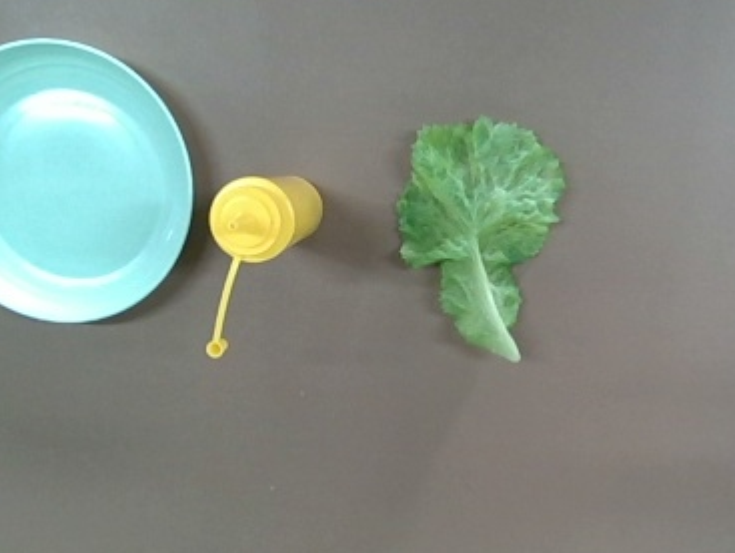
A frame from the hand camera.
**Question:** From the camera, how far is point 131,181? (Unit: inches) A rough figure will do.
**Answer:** Approx. 23 in

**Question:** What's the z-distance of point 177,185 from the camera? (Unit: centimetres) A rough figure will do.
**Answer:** Approx. 57 cm

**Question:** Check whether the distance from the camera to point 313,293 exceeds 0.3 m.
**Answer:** Yes

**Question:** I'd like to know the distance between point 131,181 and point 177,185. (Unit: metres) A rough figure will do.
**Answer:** Approx. 0.04 m

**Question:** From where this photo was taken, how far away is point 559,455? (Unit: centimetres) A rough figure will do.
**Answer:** Approx. 59 cm

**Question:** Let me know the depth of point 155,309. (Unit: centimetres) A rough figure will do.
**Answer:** Approx. 60 cm

